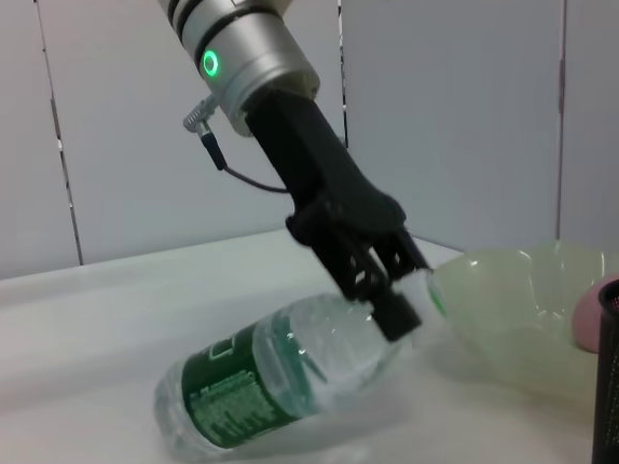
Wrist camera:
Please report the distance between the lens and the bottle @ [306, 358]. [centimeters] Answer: 33.7cm
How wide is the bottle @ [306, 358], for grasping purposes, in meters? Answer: 0.056m
